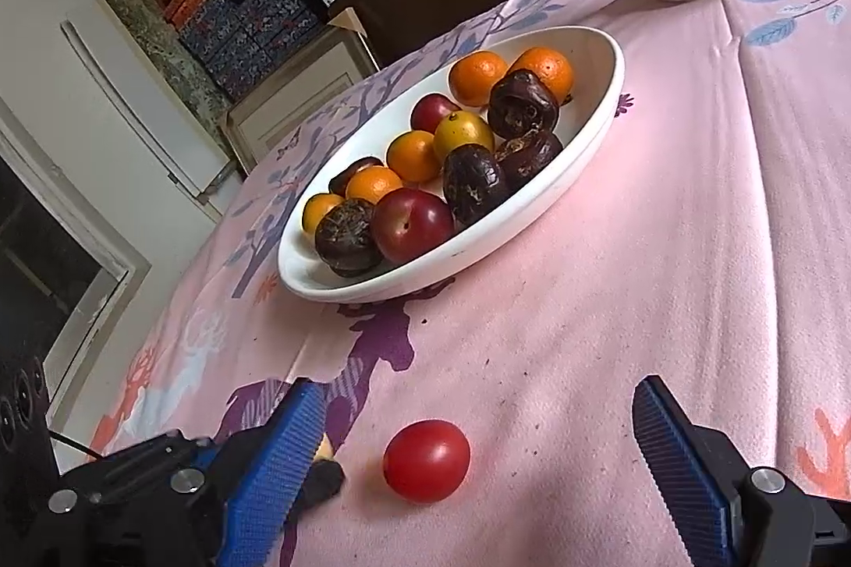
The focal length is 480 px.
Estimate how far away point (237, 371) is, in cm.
31.0
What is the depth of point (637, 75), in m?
0.281
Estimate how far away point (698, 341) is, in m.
0.145
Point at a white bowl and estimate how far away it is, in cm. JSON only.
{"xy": [601, 117], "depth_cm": 20.6}
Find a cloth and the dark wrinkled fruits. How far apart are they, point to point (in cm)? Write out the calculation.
Cloth: at (827, 232), depth ≈ 13.7 cm
Dark wrinkled fruits: at (475, 184), depth ≈ 21.8 cm
Difference across the image ≈ 12.7 cm
Depth difference = 21.8 - 13.7 = 8.1 cm
Total distance = sqrt(difference across the image^2 + depth difference^2) = sqrt(12.7^2 + 8.1^2) = 15.1 cm
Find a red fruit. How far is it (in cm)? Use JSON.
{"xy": [427, 461], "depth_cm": 15.0}
